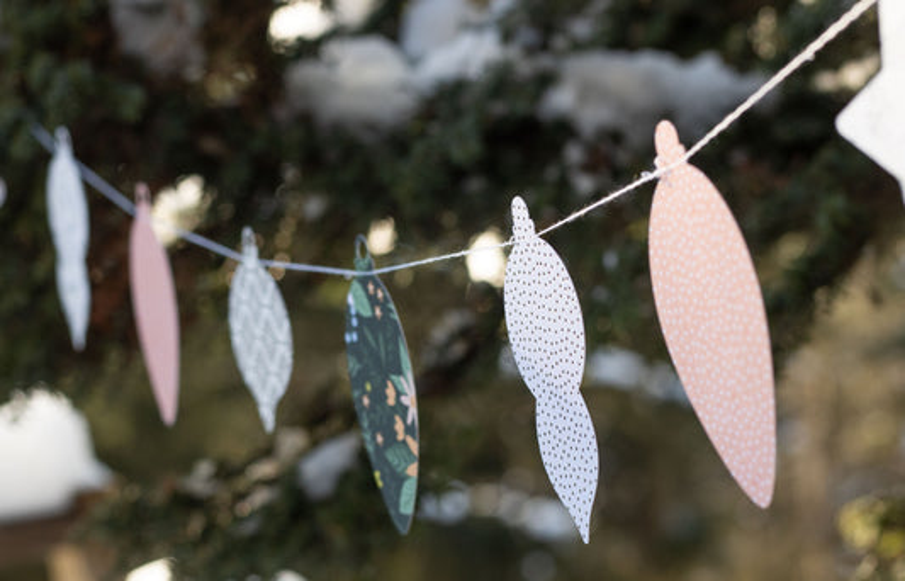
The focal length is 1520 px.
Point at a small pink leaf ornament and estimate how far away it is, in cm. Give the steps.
Position in the image: (712, 318)
Endpoints: (664, 121), (763, 505)
Size in the image = sqrt((763 - 664)^2 + (505 - 121)^2) = 397 px
True size: about 14.1 cm
Depth = focal length * true size / size in the image = 1520 * 14.1 / 397 = 54.0 cm
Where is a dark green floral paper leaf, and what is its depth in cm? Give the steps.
Position in the image: (382, 393)
Endpoints: (362, 260), (403, 532)
Size in the image = sqrt((403 - 362)^2 + (532 - 260)^2) = 275 px
True size: about 11.6 cm
Depth = focal length * true size / size in the image = 1520 * 11.6 / 275 = 64.1 cm
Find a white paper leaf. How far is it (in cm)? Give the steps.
Position in the image: (550, 364)
Endpoints: (517, 197), (584, 541)
Size in the image = sqrt((584 - 517)^2 + (541 - 197)^2) = 350 px
True size: about 13.3 cm
Depth = focal length * true size / size in the image = 1520 * 13.3 / 350 = 57.8 cm
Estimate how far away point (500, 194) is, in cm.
81.2
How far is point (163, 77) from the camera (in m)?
0.80
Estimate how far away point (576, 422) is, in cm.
57.0
